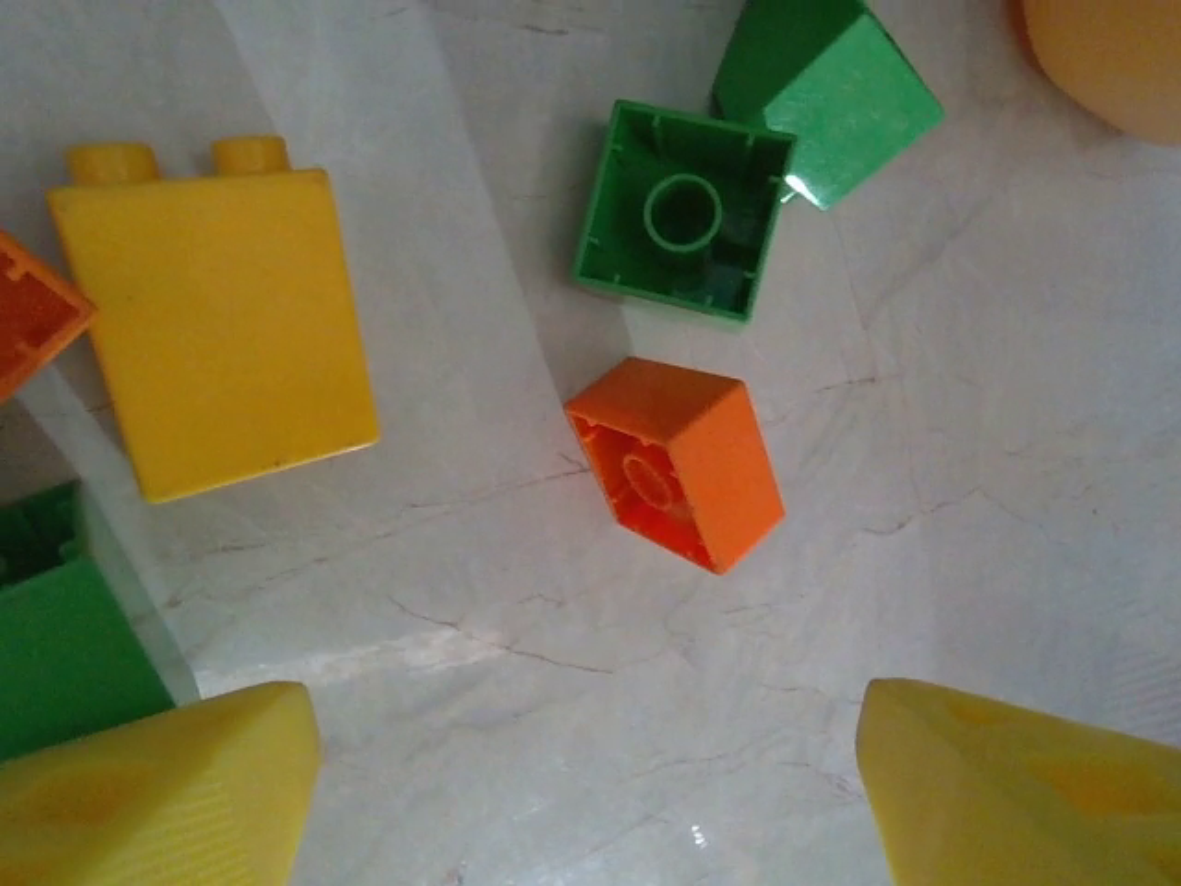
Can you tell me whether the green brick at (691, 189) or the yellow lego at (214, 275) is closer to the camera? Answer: the yellow lego
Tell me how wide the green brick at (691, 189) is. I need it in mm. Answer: 30 millimeters
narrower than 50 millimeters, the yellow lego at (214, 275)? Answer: yes
